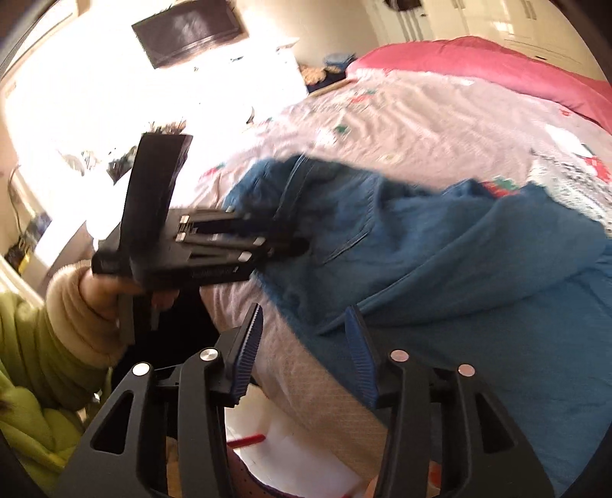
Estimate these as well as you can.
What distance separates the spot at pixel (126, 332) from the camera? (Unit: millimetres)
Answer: Approximately 147 millimetres.
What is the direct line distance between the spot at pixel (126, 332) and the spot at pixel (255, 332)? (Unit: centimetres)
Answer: Around 13.8 centimetres.
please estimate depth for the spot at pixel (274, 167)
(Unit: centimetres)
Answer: It's roughly 24.0 centimetres from the lens.
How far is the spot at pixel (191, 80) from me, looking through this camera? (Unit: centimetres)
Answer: I'd say 115.7 centimetres.
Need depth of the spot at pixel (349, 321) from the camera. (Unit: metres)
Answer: Roughly 0.109 metres.
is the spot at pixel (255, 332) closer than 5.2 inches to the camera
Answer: Yes
